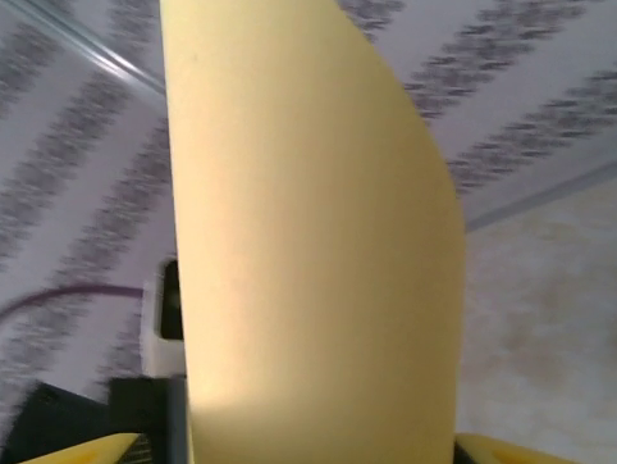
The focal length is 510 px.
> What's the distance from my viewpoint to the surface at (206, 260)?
About 76 mm from the camera.
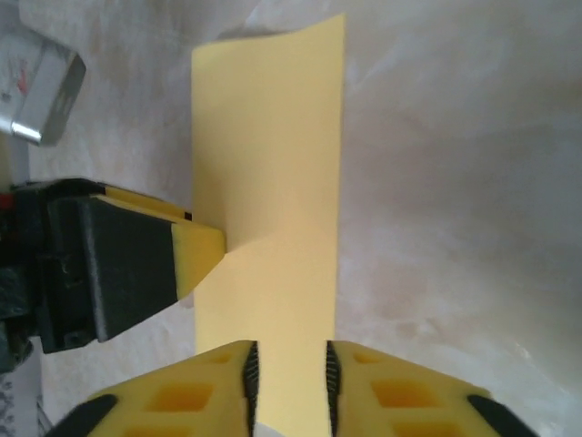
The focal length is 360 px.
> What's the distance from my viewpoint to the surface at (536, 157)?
About 102 mm from the camera.
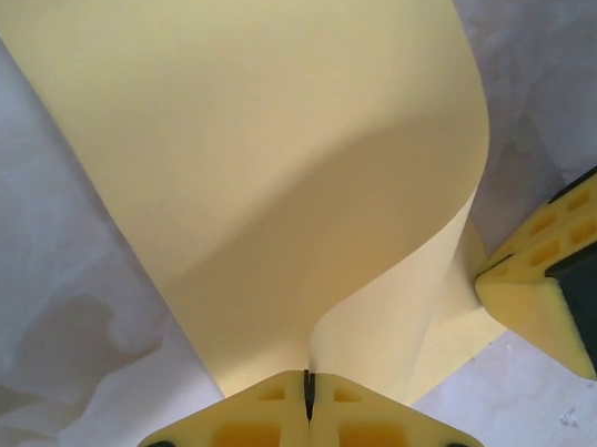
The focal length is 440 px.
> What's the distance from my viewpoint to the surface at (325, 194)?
About 133 mm from the camera.
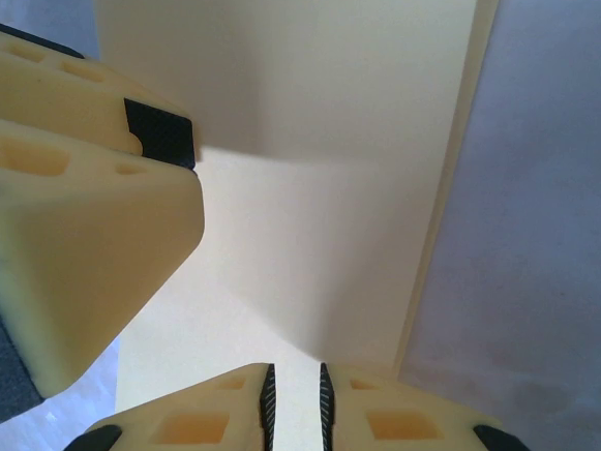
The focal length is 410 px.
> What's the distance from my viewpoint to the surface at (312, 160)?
About 92 mm from the camera.
